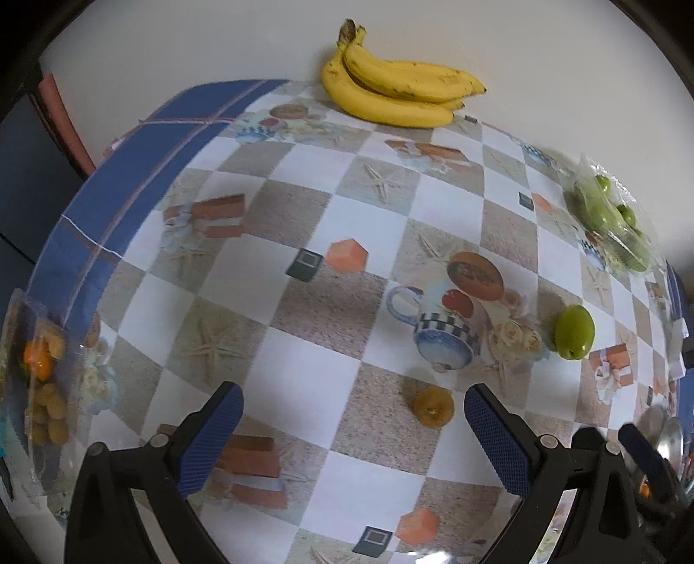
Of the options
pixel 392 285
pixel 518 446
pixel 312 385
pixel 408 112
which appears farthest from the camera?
pixel 408 112

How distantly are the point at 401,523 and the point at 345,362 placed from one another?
4.70 inches

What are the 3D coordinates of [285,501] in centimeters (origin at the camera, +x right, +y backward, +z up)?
(-4.2, -13.3, -12.5)

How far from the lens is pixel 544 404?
6.36 inches

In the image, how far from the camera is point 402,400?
0.163 m

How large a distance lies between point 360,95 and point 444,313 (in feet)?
0.865

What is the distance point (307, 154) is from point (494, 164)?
21.7cm

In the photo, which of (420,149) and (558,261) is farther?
(420,149)

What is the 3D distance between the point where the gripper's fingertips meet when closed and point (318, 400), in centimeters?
4.4

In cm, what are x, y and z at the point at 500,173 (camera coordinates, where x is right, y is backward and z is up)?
(17.4, -24.8, 15.3)

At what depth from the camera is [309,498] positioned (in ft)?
0.444

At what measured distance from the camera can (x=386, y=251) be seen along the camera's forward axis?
19.9cm

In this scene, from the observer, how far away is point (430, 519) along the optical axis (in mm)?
131

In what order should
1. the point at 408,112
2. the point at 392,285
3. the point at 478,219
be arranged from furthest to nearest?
1. the point at 408,112
2. the point at 478,219
3. the point at 392,285

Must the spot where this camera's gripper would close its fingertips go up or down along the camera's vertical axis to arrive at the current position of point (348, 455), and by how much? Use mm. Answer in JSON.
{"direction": "down", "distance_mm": 59}

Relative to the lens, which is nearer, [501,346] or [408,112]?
[501,346]

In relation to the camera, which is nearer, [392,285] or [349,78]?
[392,285]

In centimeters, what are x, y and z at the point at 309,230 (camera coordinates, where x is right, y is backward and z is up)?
(-3.3, -20.3, 5.9)

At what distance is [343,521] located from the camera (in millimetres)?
130

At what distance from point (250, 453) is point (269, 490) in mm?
28

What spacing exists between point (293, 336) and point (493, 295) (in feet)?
0.510

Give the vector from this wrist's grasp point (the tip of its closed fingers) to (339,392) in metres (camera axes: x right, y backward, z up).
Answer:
(-0.007, -0.032, -0.020)

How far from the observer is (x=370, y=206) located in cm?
21.4

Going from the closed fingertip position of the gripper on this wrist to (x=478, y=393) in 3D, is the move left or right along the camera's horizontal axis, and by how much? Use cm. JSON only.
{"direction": "right", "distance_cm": 5.3}

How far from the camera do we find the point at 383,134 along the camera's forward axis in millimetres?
257

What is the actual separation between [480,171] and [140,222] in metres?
0.371

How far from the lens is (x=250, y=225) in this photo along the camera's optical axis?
203 mm
